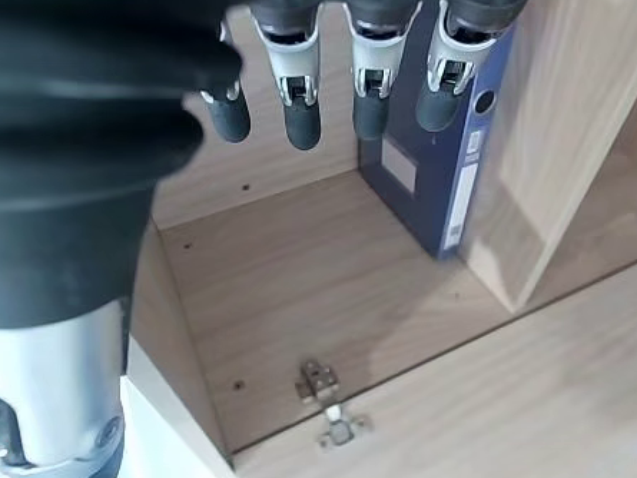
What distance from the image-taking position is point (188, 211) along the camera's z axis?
657 mm

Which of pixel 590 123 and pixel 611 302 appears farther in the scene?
pixel 611 302

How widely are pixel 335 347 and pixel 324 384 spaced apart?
0.158 feet

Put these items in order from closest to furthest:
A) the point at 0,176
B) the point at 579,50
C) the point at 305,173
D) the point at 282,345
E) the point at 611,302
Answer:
the point at 0,176, the point at 579,50, the point at 282,345, the point at 611,302, the point at 305,173

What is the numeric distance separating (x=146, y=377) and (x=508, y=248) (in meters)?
0.426

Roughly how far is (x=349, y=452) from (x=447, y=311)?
207 mm

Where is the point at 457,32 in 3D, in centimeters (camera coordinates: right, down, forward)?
(3.7, -5.6, 12.4)

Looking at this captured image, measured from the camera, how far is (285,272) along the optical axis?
0.595 meters

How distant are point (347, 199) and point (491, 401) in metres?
0.331

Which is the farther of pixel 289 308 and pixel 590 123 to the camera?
pixel 289 308

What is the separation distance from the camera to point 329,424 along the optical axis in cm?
48.3

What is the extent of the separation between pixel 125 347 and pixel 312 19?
3.77 inches

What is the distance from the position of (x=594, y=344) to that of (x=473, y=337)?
15.1 cm

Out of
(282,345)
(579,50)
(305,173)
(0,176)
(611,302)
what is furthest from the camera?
(305,173)

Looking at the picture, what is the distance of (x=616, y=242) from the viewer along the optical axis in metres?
0.654

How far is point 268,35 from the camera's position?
0.120 meters

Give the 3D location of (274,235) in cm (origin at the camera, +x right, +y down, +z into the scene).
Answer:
(-6.3, -0.6, 63.6)

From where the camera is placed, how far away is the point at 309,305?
0.564m

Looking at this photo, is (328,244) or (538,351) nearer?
(538,351)

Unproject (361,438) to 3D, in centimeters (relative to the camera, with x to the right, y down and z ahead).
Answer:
(4.4, 21.0, 48.2)

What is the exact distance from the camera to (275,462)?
46.0 cm

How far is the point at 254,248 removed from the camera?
2.031ft

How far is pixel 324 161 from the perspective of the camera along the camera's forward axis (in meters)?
0.714
